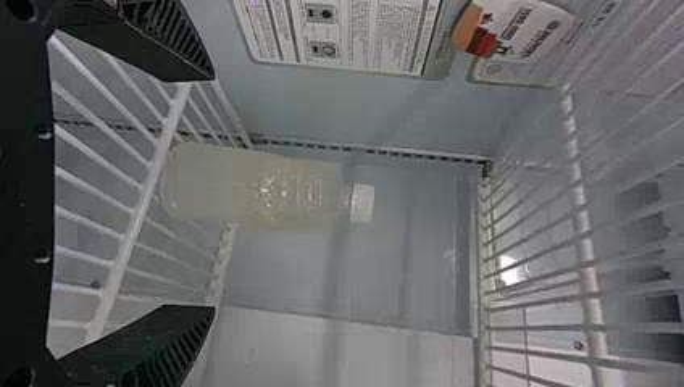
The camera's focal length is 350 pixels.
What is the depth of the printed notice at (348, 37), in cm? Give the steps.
Real size: about 14.1 cm
Endpoints: (246, 37), (433, 37)
Size in pixels = 433 - 246 = 187 px
Distance = focal length * real size / size in pixels = 350 * 14.1 / 187 = 26.4 cm
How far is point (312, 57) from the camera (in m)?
0.28
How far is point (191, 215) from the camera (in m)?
0.25
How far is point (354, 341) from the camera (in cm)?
35.1
